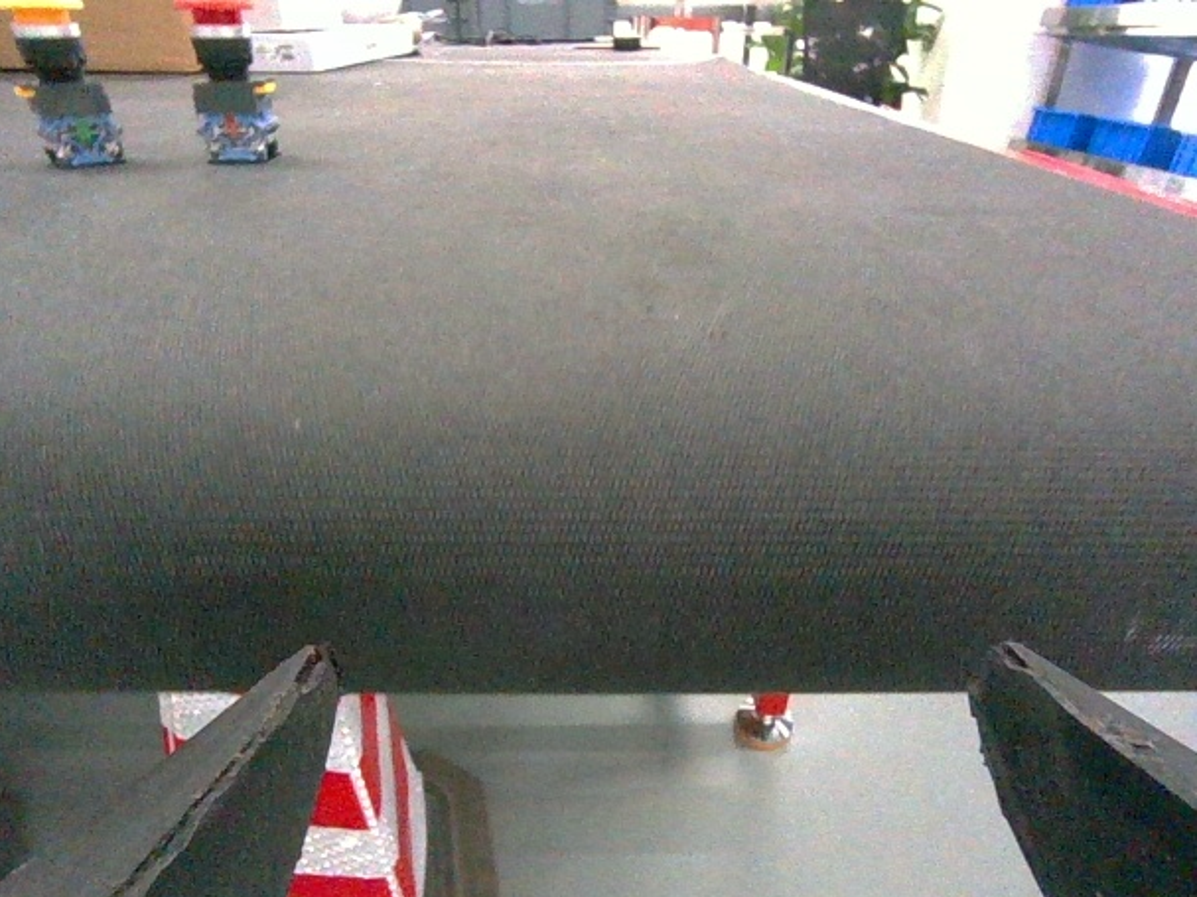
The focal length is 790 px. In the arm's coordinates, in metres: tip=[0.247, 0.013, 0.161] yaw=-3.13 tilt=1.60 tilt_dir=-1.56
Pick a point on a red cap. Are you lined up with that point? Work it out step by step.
Red cap: pixel (221, 48)
Going straight down, the gripper lands at: (646, 715)
Error right in the picture ≈ -0.183 m
Error up in the picture ≈ 0.348 m
Picture right, in the arm's axes = (cos(yaw), sin(yaw)) = (cos(-3.13), sin(-3.13)) = (-1.000, -0.012)
Picture up, in the arm's axes = (-sin(yaw), cos(yaw)) = (0.012, -1.000)
Move = error right × picture right + error up × picture up = -0.183 × (-1.000, -0.012) + 0.348 × (0.012, -1.000) = (0.187, -0.346) m
Goal = tip + move = (0.247, 0.013) + (0.187, -0.346) = (0.434, -0.333) m
Length of the move = √(0.187² + (-0.346)²) = 0.393 m
Lined up (within 0.02 m)? 0.393 ≥ 0.02, so no
